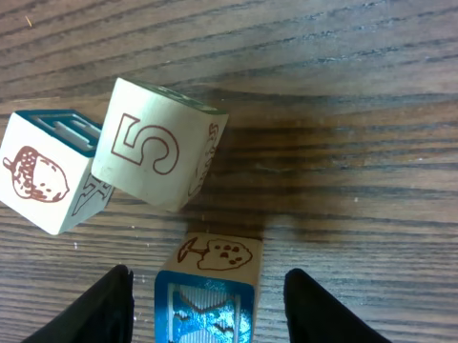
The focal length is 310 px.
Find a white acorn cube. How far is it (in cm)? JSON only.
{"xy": [43, 182], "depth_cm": 9.7}
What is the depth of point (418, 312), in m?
0.110
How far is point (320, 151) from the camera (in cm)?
10.6
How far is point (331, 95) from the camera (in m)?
0.102
